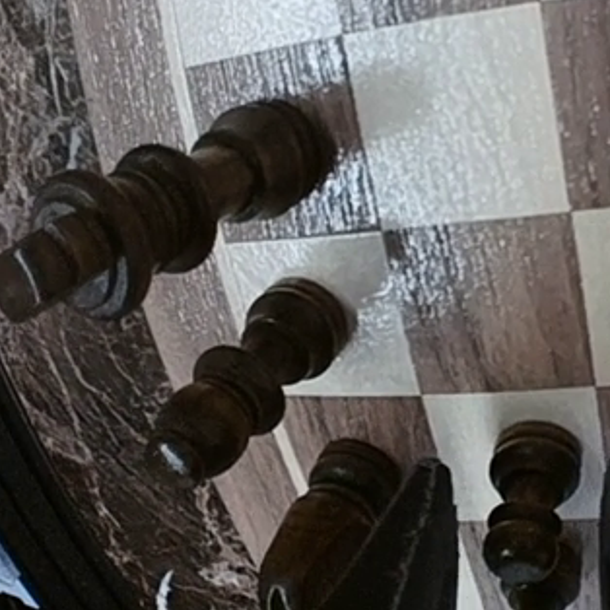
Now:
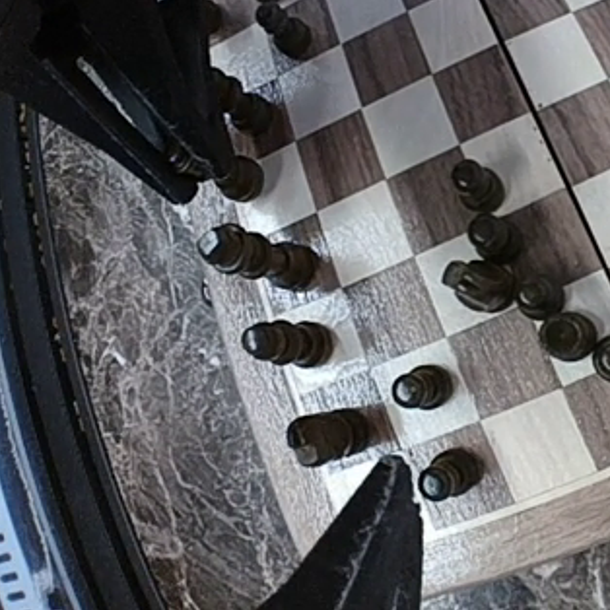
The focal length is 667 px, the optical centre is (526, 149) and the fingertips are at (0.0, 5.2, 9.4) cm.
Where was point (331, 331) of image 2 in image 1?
[348, 309]
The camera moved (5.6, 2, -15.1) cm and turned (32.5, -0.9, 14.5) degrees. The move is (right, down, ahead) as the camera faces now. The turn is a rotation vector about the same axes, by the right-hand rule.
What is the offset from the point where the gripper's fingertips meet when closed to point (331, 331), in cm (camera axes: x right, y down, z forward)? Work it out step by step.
In image 1: (348, 309)
Lens distortion: noticeable, but triangulation still works here
With the camera's turn undone = (348, 309) rotated by (-32.5, 0.9, -14.5) degrees = (413, 899)
Parallax in y = 899 − 331 = 568 px
Pixels from centre = 899 − 149 = 750 px
Depth = (focal length × move down − pixels from centre × move ahead) ÷ parallax = (667 × 2 − 750 × (-15.1)) ÷ 568 = (1334 − (-11325)) ÷ 568 = 12659 ÷ 568 = 22.3 cm
Right of the camera ≈ -6.9 cm
Down from the camera ≈ 6.4 cm
From the fingertips = (right, down, depth) − fingertips = (-6.9, 6.4, 22.3) − (0.0, 5.2, 9.4) = (-6.9, 1.2, 12.9) cm
Would closing now pinch that exact spot? no
